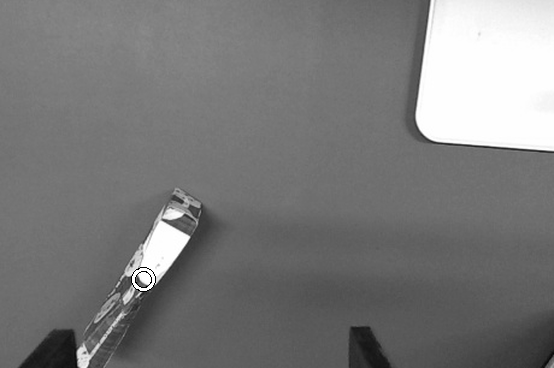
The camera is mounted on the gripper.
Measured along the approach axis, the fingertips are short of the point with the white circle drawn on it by 358 mm.
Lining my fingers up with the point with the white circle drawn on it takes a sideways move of 101 mm to the left.
